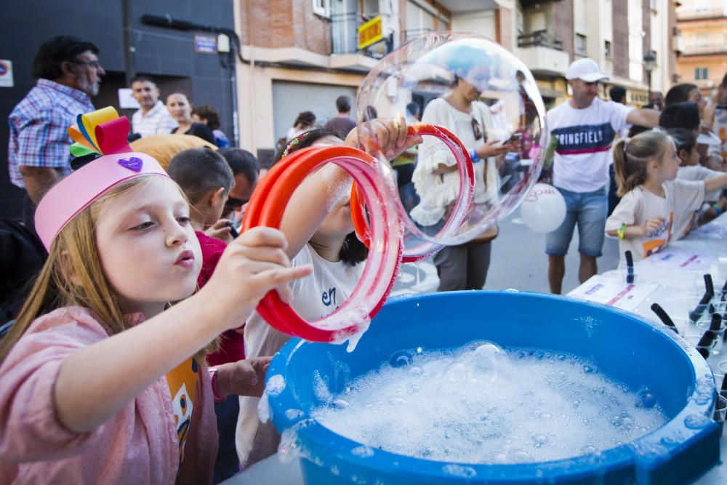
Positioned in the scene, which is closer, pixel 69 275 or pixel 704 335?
pixel 69 275

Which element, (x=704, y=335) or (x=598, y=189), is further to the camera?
(x=598, y=189)

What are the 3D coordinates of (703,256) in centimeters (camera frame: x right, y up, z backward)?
(182, -7, -280)

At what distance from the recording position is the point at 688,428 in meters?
0.75

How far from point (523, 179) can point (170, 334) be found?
1127 millimetres

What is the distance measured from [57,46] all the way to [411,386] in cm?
341

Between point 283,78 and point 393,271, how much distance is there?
1127 centimetres

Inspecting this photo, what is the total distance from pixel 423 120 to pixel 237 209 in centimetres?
194

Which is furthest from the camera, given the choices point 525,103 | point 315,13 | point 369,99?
point 315,13

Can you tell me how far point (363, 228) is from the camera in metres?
1.12

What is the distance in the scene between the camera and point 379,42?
12.5 m

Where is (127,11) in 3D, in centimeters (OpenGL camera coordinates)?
(-258, 252, -571)

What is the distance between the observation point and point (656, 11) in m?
30.5

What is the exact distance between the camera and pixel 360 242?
5.42 feet

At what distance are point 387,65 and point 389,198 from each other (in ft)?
1.70

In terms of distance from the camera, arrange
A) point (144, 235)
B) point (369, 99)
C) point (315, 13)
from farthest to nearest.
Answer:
point (315, 13)
point (369, 99)
point (144, 235)

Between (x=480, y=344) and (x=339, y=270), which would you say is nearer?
(x=480, y=344)

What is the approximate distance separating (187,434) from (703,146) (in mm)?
4944

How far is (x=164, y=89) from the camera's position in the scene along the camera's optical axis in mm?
9539

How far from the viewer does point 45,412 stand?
0.69m

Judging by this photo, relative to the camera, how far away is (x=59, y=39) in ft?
11.2

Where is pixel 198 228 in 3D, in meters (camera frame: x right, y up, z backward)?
(-0.71, 0.06, -2.26)

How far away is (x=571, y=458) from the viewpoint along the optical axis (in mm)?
680
